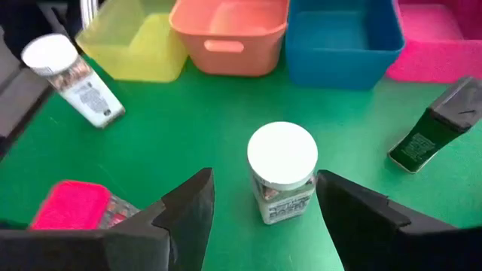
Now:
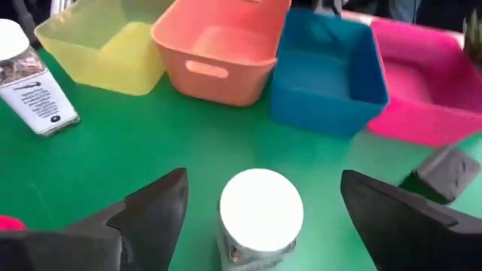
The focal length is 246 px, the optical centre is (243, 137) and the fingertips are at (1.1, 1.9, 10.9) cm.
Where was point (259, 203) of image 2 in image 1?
[280, 149]
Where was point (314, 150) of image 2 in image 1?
[335, 107]
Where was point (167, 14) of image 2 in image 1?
[181, 1]
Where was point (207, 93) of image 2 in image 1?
[228, 69]
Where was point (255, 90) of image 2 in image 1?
[272, 58]
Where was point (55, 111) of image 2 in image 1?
[106, 106]
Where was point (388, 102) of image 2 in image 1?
[404, 46]
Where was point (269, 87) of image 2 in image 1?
[284, 52]
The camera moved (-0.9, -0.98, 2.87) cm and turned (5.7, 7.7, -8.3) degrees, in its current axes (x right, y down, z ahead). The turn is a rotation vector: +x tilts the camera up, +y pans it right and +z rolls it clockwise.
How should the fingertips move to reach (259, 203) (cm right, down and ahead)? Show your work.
Match in image 1: (280, 149)
Lens distortion: small
With the camera's turn undone = (280, 149) rotated by (-5.7, -7.7, 8.3) degrees = (243, 176)
Shift in y = 176 - 203 = -27 px
Pixels from centre = 176 - 137 = 39 px
Depth = (focal length * move down - pixels from centre * move ahead) / shift = (246 * (-0.98) - 39 * 2.87) / (-27) = (-241.08 - 111.93) / (-27) = -353.01 / (-27) = 13.1 cm
Right of the camera = (x - centre x) * depth / focal length = (259 - 243) * 13.1 / 246 = 0.9 cm
Down from the camera = (y - centre y) * depth / focal length = (203 - 137) * 13.1 / 246 = 3.5 cm
Offset = (right, down, depth) - fingertips = (0.9, 3.5, 13.1) - (1.1, 1.9, 10.9) = (-0.2, 1.6, 2.2) cm
Would closing now pinch that exact spot? no
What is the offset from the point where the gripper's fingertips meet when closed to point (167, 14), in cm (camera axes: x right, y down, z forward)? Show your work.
Match in image 1: (181, 1)
Lens distortion: small
With the camera's turn undone = (181, 1) rotated by (-5.7, -7.7, 8.3) degrees = (167, 17)
Shift in y = 17 - 14 = 3 px, too small to triangulate
Estimated depth ≈ 29.5 cm
Right of the camera ≈ -9.2 cm
Down from the camera ≈ -14.9 cm
Offset = (right, down, depth) - fingertips = (-9.2, -14.9, 29.5) - (1.1, 1.9, 10.9) = (-10.3, -16.8, 18.6) cm
Would closing now pinch that exact spot? no
